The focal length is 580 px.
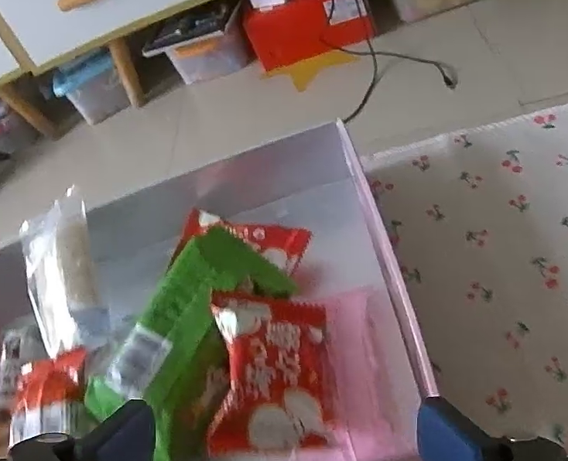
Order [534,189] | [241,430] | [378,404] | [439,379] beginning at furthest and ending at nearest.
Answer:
[534,189] > [439,379] > [378,404] > [241,430]

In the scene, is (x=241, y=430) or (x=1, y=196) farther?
(x=1, y=196)

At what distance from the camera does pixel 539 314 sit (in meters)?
0.249

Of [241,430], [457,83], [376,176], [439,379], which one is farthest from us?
[457,83]

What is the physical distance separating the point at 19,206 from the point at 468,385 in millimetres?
1075

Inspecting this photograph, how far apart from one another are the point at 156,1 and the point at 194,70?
18.0 centimetres

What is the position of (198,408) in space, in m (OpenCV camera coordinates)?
(-0.037, 0.076, 0.240)

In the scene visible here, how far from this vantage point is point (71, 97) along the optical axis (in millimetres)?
1133

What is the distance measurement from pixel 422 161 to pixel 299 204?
3.06 inches

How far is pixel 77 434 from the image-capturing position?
0.248 meters

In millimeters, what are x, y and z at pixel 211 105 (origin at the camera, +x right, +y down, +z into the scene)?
(-135, -236, 1065)

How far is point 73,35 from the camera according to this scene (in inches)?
39.09

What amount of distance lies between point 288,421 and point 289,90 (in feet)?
2.832

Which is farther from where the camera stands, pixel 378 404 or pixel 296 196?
pixel 296 196

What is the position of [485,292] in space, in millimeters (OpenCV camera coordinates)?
(98, 29, 267)

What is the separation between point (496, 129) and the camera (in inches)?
13.13

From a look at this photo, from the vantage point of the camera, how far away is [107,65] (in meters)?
1.098

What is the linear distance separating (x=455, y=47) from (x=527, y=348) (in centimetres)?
80.6

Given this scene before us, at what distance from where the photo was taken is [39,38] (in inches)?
39.01

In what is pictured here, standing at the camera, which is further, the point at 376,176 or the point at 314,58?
the point at 314,58

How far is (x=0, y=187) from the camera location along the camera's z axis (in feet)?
3.895

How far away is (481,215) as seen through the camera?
0.297 metres

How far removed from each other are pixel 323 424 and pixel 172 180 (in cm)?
17.8
